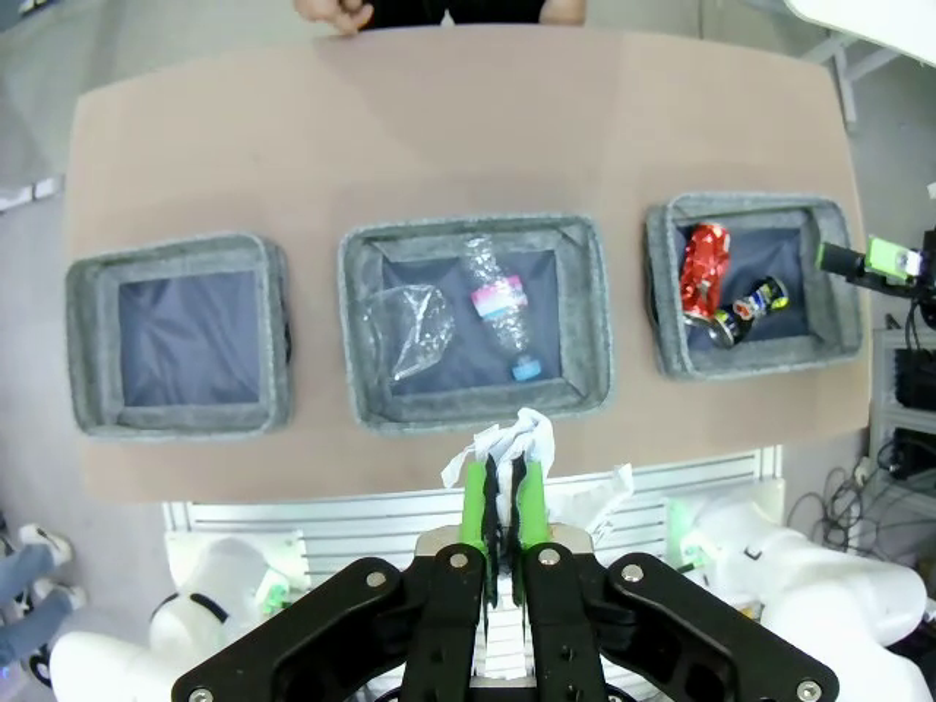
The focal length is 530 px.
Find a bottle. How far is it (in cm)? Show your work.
Pixel: (499, 296)
Endpoints: (478, 237), (526, 380)
Apparent size = √((526 − 478)² + (380 − 237)²) = 151 px
Real size ≈ 17.1 cm
Depth = focal length × real size / apparent size = 530 × 17.1 / 151 = 60.0 cm
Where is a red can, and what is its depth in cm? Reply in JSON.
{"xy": [710, 242], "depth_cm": 59.2}
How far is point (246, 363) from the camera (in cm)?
60.6
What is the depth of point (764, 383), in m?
0.66
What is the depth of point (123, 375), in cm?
59.3
